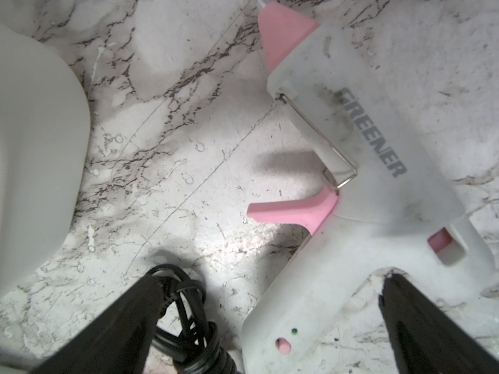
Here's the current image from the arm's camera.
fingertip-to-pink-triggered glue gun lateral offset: 52 millimetres right
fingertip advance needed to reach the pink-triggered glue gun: 26 millimetres
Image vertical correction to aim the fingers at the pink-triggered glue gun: up
